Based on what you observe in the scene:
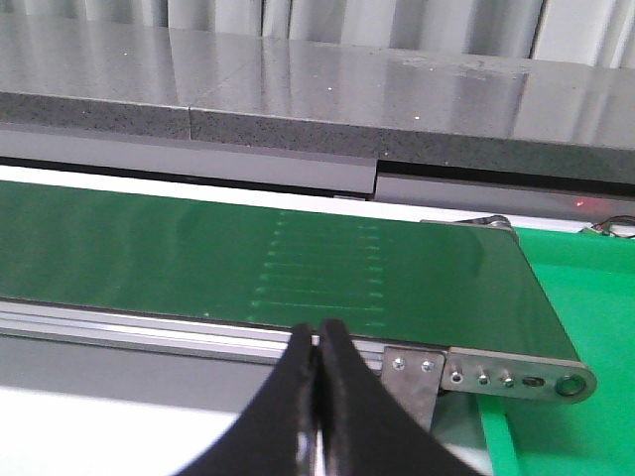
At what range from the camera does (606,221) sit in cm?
57.6

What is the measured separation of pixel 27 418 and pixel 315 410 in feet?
0.957

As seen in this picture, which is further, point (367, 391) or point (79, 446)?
point (79, 446)

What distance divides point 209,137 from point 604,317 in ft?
1.440

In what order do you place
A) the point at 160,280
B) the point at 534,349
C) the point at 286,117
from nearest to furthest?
the point at 534,349 < the point at 160,280 < the point at 286,117

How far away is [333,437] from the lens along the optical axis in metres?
0.076

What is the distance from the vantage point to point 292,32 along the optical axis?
1089 millimetres

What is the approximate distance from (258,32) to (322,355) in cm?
111.1

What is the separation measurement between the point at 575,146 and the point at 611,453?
13.57 inches

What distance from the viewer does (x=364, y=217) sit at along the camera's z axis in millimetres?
404

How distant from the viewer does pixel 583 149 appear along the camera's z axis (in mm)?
539

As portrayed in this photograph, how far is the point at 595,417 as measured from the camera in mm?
326

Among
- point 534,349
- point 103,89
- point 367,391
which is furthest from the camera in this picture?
point 103,89

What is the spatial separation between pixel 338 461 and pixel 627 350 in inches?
16.10

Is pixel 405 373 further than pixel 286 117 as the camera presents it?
No

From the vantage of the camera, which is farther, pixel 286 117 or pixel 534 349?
pixel 286 117

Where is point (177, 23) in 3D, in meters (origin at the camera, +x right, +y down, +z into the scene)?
(-0.310, -0.460, 1.113)

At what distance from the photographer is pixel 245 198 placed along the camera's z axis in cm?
58.2

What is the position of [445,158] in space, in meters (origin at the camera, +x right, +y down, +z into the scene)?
(0.150, -0.078, 0.557)

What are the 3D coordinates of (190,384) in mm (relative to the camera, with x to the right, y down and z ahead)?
(-84, 107, 333)

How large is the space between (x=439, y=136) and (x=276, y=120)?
184 millimetres

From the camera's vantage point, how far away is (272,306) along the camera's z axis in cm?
29.7

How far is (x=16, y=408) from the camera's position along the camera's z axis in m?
0.307
